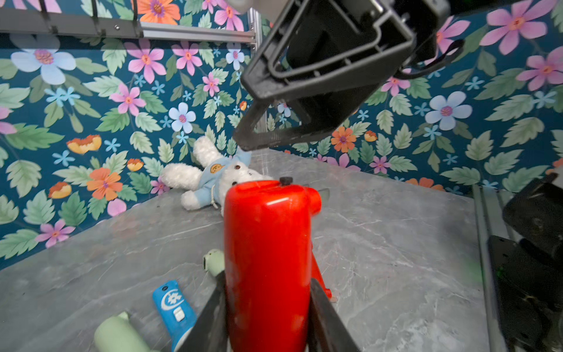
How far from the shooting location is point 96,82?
1.458 feet

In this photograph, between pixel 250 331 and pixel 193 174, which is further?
pixel 193 174

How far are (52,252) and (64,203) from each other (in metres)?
0.101

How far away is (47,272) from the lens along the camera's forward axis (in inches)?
14.41

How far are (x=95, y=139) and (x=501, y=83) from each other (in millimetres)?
941

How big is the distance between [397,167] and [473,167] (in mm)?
170

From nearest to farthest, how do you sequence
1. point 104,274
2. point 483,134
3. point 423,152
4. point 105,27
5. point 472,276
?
point 472,276 < point 104,274 < point 105,27 < point 483,134 < point 423,152

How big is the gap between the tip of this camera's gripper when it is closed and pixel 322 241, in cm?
32.8

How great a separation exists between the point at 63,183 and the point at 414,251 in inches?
29.44

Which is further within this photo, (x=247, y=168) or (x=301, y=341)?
(x=247, y=168)

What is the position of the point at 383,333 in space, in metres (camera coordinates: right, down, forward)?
(0.146, 0.192, 0.258)

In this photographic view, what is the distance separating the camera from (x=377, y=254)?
0.366 metres

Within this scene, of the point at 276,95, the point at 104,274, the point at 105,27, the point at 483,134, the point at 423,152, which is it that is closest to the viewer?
the point at 276,95

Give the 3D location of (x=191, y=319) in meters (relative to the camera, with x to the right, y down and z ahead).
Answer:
(-0.103, 0.170, 0.251)

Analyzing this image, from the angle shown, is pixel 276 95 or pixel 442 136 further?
pixel 442 136

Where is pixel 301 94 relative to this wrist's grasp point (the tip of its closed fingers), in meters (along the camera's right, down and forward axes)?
(0.015, -0.090, 0.005)

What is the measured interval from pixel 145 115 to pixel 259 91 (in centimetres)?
56.6

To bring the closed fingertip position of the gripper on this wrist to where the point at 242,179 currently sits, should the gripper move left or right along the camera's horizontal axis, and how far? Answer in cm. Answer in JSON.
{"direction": "left", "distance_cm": 6.7}

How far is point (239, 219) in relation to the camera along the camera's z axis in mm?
68

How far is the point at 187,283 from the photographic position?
0.334 meters

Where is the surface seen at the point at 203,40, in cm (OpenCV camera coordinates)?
(-20.5, -38.1, 58.8)

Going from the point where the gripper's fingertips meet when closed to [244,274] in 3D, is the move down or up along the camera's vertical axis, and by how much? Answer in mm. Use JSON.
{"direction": "up", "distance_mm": 19}

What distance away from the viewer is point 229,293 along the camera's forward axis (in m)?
0.074

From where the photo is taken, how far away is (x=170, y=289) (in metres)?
0.289

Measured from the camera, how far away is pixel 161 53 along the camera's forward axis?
0.528 meters

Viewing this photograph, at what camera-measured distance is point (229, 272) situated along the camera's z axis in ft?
0.242

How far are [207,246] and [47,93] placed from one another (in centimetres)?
42.8
